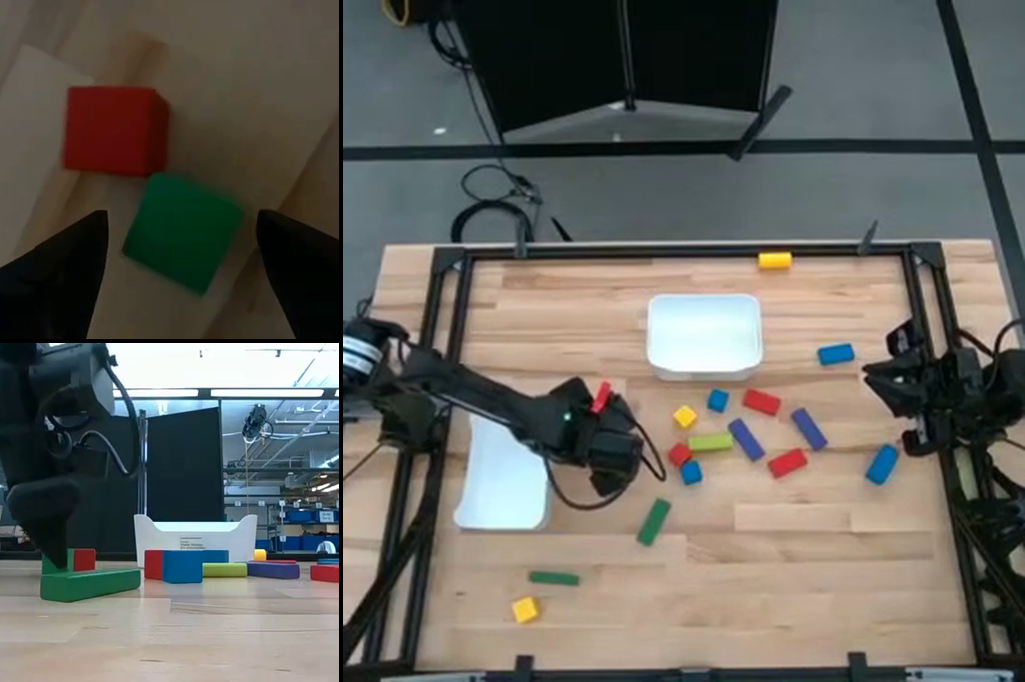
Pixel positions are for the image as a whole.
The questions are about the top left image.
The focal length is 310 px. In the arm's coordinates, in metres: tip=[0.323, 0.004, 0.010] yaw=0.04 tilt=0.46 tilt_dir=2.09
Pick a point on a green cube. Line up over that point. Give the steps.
Green cube: pixel (183, 231)
Going straight down, the gripper lands at: (185, 225)
Gap right in the picture ≈ 0.000 m
Gap up in the picture ≈ 0.000 m
Picture right, in the arm's axes = (cos(yaw), sin(yaw)) = (cos(0.04), sin(0.04)) = (0.999, 0.040)
Picture up, in the arm's axes = (-sin(yaw), cos(yaw)) = (-0.040, 0.999)
Move = gap right · picture right + gap up · picture up = 0.000 · (0.999, 0.040) + 0.000 · (-0.040, 0.999) = (0.000, 0.000) m
Target = tip + move = (0.323, 0.004) + (0.000, 0.000) = (0.323, 0.004) m
Distance to move = √(0.000² + 0.000²) = 0.000 m
Already lined up (within 0.02 m)? 0.000 < 0.02, so yes
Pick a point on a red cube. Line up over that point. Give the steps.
Red cube: pixel (114, 130)
Going straight down, the gripper lands at: (185, 225)
Gap right in the picture ≈ -0.021 m
Gap up in the picture ≈ 0.033 m
Picture right, in the arm's axes = (cos(yaw), sin(yaw)) = (cos(0.04), sin(0.04)) = (0.999, 0.040)
Picture up, in the arm's axes = (-sin(yaw), cos(yaw)) = (-0.040, 0.999)
Move = gap right · picture right + gap up · picture up = -0.021 · (0.999, 0.040) + 0.033 · (-0.040, 0.999) = (-0.022, 0.032) m
Target = tip + move = (0.323, 0.004) + (-0.022, 0.032) = (0.301, 0.036) m
Distance to move = √((-0.022)² + 0.032²) = 0.039 m
Already lined up (within 0.02 m)? 0.039 ≥ 0.02, so no
